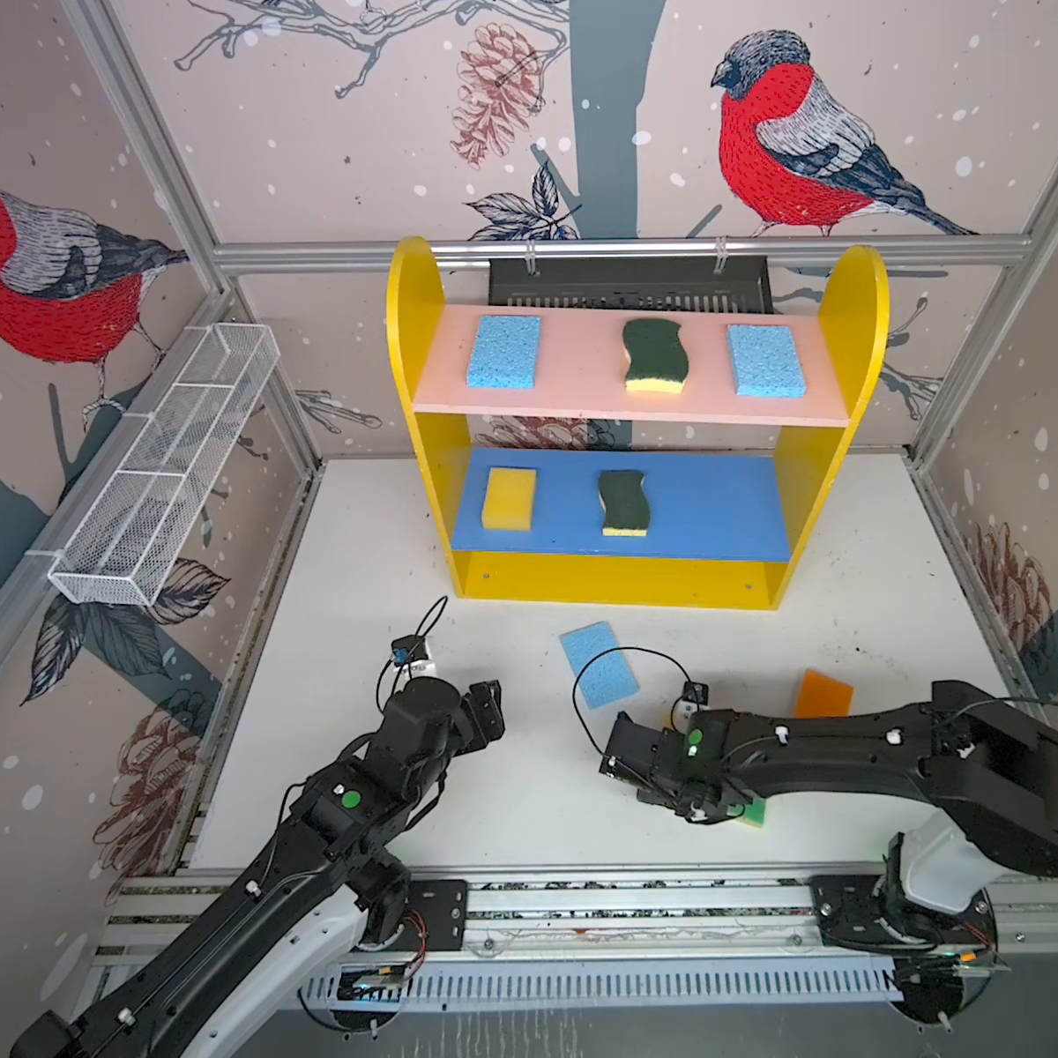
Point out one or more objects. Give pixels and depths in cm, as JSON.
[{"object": "white wire basket", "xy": [131, 536], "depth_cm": 72.0}, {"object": "black perforated metal tray", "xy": [555, 281], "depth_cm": 95.8}, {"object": "yellow shelf unit", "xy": [577, 453], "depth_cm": 126.0}, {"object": "aluminium base rail", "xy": [1044, 914], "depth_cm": 75.7}]
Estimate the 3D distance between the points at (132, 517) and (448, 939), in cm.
60.2
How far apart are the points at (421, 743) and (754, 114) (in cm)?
86.5
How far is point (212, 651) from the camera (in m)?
0.97
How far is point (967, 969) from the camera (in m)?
0.70
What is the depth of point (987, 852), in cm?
47.0
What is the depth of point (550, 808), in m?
0.83
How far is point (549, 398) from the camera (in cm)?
73.8
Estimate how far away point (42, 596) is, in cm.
62.2
